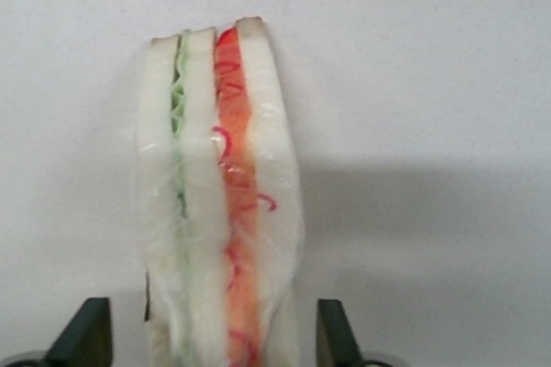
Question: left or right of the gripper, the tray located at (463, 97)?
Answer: Right.

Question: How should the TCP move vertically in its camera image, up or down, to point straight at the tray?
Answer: Up.

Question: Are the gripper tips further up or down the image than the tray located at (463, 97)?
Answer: Down.

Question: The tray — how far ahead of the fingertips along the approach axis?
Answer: Approx. 2.4in.

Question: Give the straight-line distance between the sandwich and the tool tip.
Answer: Approx. 1.3in.

